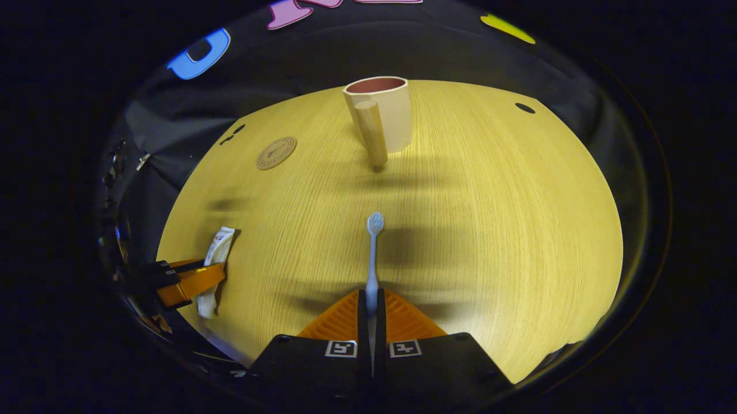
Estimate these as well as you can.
**Question:** How far is the pale blue toothbrush seen at (x=373, y=248) from where the picture was taken? Measure in centimeters.
**Answer:** 17.1 cm

**Question:** How much farther than the point at (x=360, y=333) is the coaster seen at (x=276, y=152) from the camera? Measure in centimeters.
**Answer:** 23.3 cm

**Question:** Depth-wise, which is further back, the point at (x=507, y=177) or the point at (x=261, y=98)?
**Answer:** the point at (x=261, y=98)

**Question:** the depth at the toothpaste seen at (x=216, y=256)? Measure in centimeters.
**Answer:** 18.8 cm

